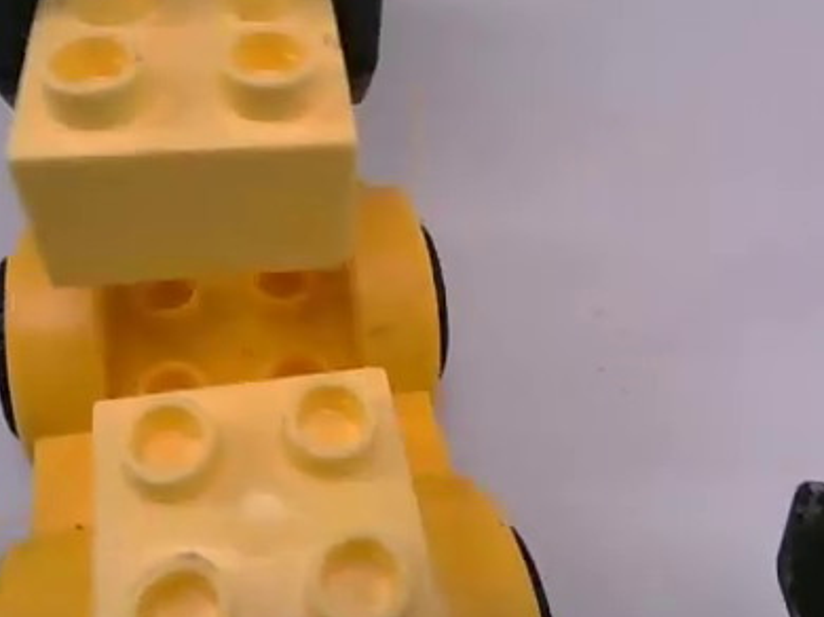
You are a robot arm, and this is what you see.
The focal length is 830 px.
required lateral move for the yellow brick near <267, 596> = left
